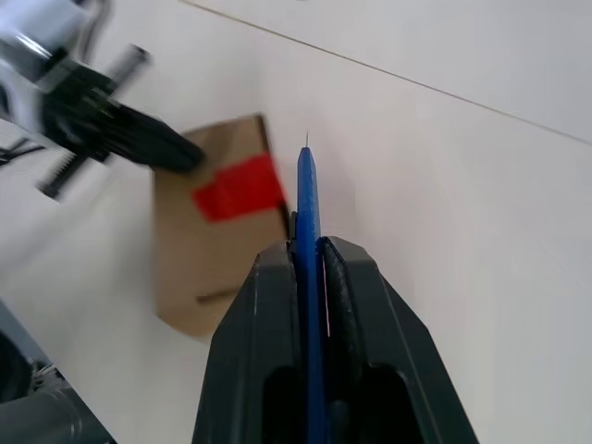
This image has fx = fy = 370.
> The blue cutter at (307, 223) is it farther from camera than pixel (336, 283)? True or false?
true
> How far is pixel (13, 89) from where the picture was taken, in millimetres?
Roughly 205mm from the viewpoint.
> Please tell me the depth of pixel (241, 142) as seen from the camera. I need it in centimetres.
Roughly 26.1cm.
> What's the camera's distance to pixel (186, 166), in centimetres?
That's 24.4cm.
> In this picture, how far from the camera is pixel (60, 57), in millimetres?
Estimated at 201mm.
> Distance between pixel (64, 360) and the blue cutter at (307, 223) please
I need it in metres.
I get 0.275m.
